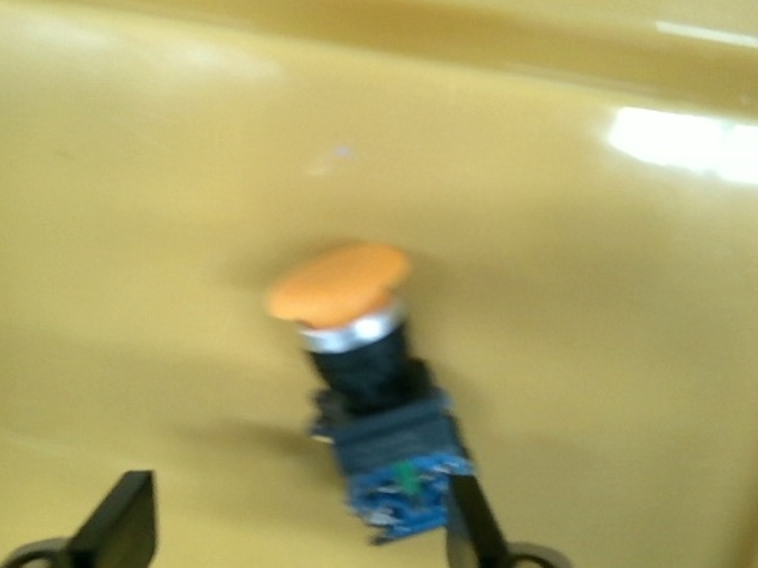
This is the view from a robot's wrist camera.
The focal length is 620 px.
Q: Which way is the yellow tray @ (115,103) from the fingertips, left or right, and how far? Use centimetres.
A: left 5.5cm
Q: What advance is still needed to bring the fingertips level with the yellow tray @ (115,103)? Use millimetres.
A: 27mm
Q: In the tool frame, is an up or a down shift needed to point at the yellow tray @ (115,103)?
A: up
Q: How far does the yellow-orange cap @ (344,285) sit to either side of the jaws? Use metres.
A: right 0.010m
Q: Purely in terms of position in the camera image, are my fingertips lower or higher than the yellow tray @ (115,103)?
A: lower
